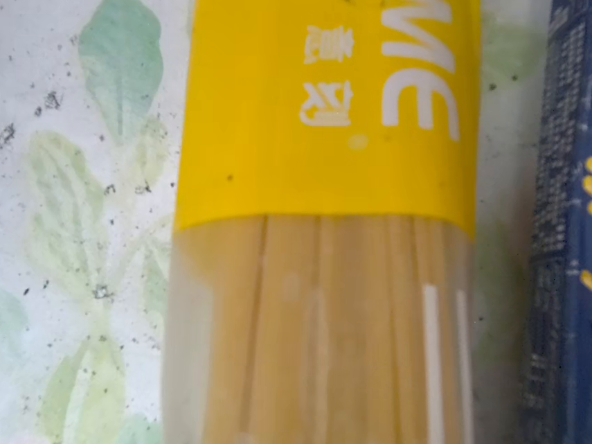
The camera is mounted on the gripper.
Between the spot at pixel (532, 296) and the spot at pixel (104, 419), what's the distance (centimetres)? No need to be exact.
13 cm

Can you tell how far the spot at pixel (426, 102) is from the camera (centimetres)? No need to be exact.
9 cm

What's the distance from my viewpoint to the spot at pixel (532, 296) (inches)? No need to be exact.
5 in

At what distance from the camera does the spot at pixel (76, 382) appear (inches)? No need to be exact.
6 in

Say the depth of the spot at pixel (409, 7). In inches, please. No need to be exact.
4 in

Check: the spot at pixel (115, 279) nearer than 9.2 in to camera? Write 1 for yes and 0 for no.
1

